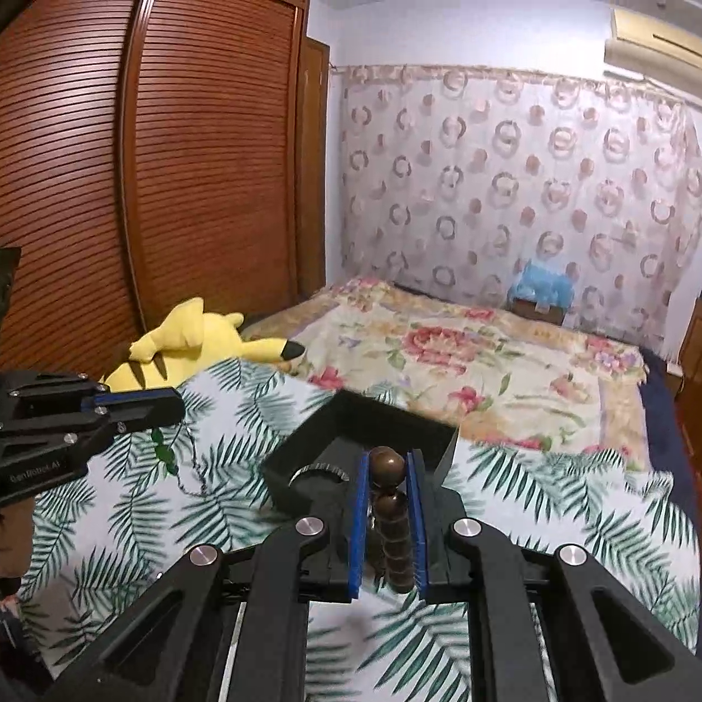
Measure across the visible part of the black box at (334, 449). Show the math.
Real span ≈ 16.9 cm
Endpoints: (260, 465), (447, 425)
Span in pixels = √((447 - 260)² + (465 - 425)²) = 191 px
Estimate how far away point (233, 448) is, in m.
0.349
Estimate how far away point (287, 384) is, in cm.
45.4
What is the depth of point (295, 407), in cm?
41.5
